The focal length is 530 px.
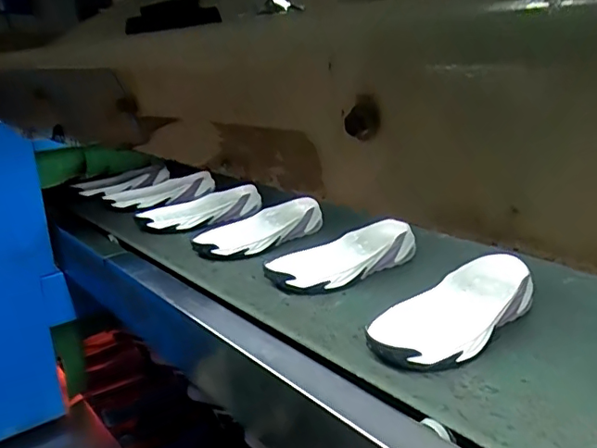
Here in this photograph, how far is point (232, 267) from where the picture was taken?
60.6cm

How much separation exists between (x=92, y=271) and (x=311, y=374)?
0.34 metres

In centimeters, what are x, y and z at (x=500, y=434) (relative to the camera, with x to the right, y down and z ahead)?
(14.3, 14.9, 37.8)

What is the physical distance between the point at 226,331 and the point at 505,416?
0.799 ft

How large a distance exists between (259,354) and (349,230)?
0.21 metres

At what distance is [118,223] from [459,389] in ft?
1.41

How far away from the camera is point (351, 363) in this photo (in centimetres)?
46.2

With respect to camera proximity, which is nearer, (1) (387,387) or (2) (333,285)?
(1) (387,387)

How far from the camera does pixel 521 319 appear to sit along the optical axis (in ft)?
1.68

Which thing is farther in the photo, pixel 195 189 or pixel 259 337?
pixel 195 189

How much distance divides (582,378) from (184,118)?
374 millimetres

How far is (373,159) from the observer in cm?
18.5

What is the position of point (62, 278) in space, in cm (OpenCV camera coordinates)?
(-31.9, 7.3, 72.1)

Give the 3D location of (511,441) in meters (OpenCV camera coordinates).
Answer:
(0.148, 0.152, 0.372)

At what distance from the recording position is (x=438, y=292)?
51.3 cm

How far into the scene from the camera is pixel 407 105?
17.5 cm

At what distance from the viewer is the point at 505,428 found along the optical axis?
38.3 cm

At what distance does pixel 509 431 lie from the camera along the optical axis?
38.0cm

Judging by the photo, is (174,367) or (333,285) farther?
(174,367)

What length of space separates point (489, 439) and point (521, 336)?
14.5 centimetres

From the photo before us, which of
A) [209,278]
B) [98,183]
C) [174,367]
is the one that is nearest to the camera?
[209,278]

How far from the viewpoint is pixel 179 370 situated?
2.956 ft

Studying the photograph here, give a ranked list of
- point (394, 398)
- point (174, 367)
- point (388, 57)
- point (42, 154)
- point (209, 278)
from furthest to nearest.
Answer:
point (174, 367)
point (209, 278)
point (42, 154)
point (394, 398)
point (388, 57)
